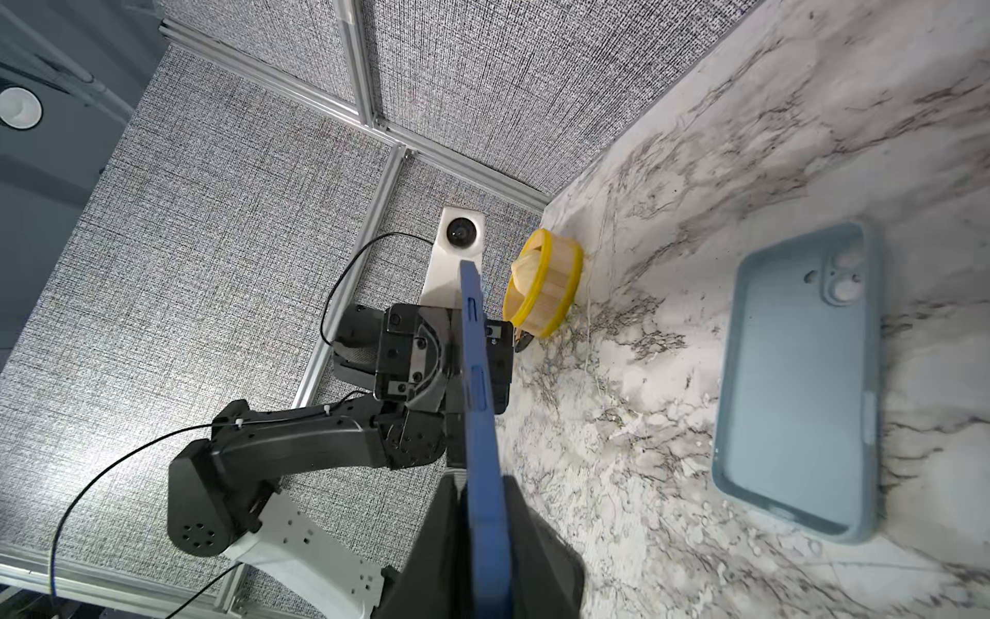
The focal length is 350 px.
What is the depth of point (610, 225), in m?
0.480
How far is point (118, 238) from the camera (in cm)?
73.5
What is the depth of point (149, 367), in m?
0.729
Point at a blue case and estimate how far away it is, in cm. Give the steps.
Location: (795, 460)
Edge pixels: (793, 521), (802, 235)
Size in pixels = sqrt((802 - 793)**2 + (521 - 235)**2) = 286 px
True size ~ 15.3 cm
Depth = focal length * true size / size in pixels = 350 * 15.3 / 286 = 18.7 cm
